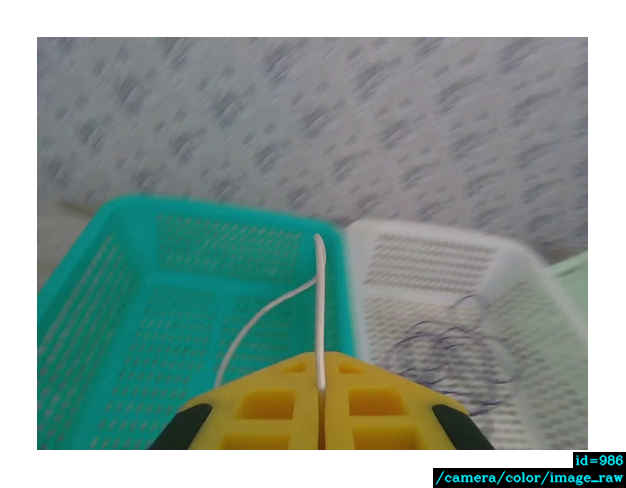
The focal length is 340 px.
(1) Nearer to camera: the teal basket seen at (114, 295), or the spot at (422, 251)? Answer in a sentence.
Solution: Checking the teal basket seen at (114, 295) against the spot at (422, 251), the one with less depth is the teal basket seen at (114, 295).
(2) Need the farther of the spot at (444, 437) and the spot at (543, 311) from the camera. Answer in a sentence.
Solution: Seen from the camera, of the spot at (444, 437) and the spot at (543, 311) the further one is the spot at (543, 311).
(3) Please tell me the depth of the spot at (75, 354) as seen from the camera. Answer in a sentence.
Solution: The scene depth at the spot at (75, 354) is 11.6 inches.
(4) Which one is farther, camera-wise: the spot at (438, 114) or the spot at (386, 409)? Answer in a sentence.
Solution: Given the spot at (438, 114) and the spot at (386, 409), the farther one from the lens is the spot at (438, 114).
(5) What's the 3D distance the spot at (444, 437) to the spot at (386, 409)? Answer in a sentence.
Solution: The distance separating the spot at (444, 437) and the spot at (386, 409) is roughly 0.7 inches.
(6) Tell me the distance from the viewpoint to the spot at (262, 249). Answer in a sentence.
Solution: Seen from the camera, the spot at (262, 249) lies at a depth of 16.1 inches.
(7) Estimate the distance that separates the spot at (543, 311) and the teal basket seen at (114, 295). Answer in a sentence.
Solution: Measured in 3D, the distance from the spot at (543, 311) to the teal basket seen at (114, 295) is 19.3 inches.
